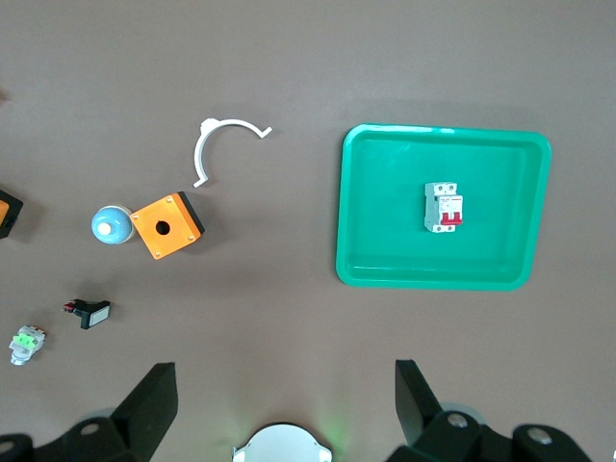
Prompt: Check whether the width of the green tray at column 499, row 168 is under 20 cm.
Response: No

